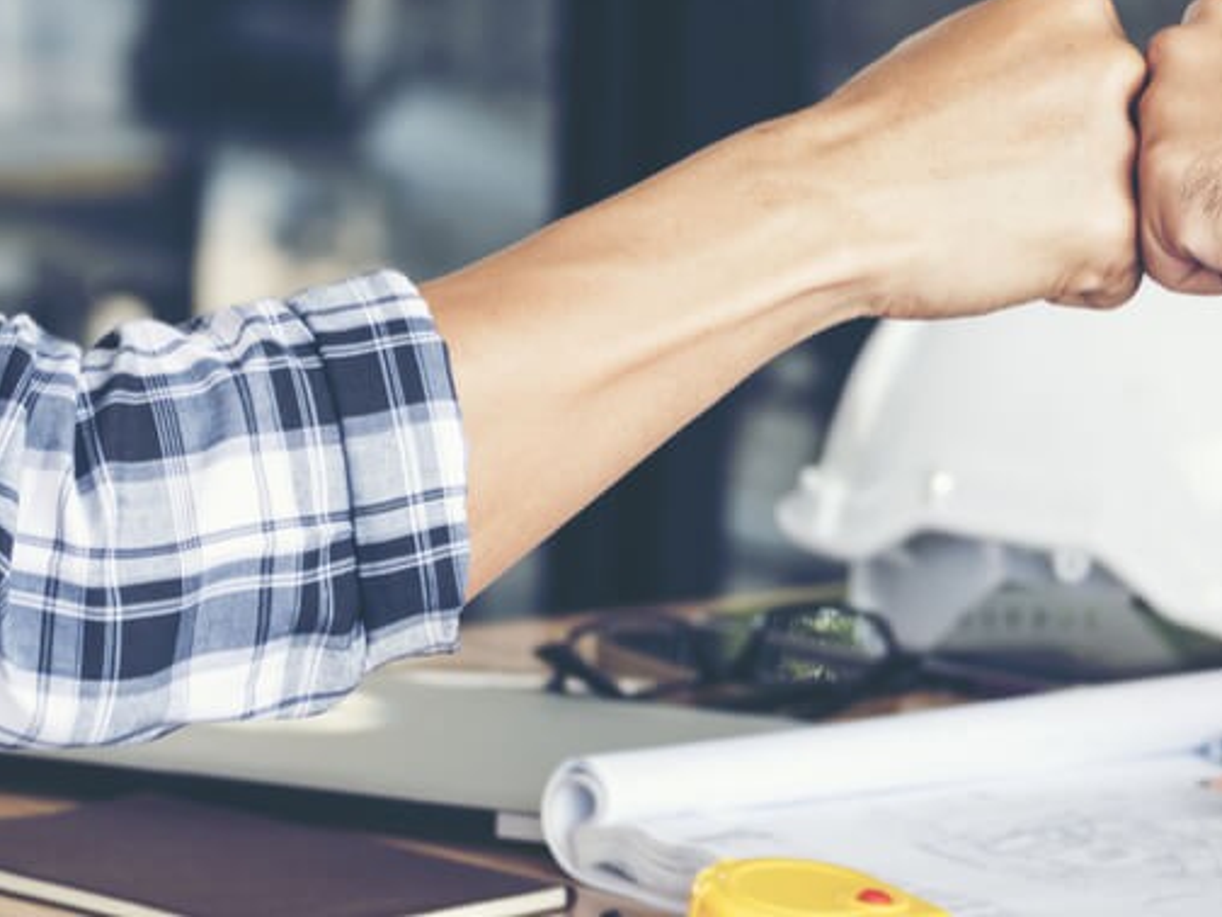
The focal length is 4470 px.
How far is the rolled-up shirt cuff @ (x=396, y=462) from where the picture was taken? 1351 millimetres.
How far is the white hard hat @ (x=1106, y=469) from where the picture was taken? 2032 millimetres.
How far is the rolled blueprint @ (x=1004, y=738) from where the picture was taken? 1695 millimetres.
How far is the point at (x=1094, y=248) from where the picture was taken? 1625 millimetres.
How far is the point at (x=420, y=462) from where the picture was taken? 1354 millimetres.
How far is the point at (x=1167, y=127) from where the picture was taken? 1608 millimetres.
